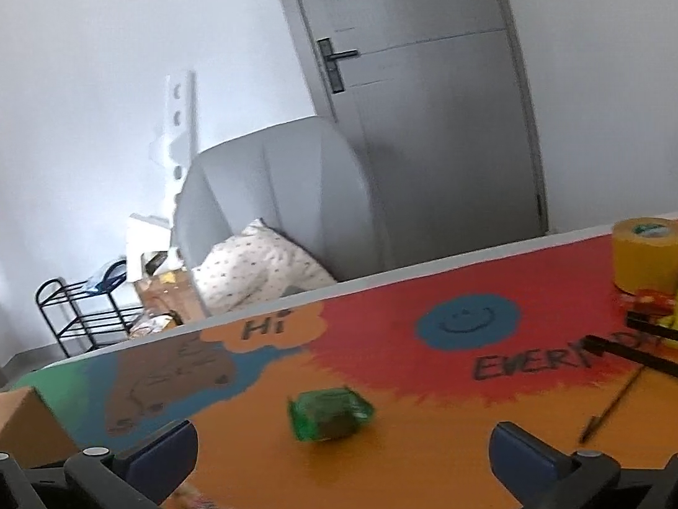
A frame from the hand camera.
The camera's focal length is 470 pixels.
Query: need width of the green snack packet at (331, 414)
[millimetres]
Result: 35 millimetres
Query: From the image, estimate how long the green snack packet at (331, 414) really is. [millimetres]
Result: 58 millimetres
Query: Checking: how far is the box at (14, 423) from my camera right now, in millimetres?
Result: 276 millimetres
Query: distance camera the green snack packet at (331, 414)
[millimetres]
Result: 310 millimetres
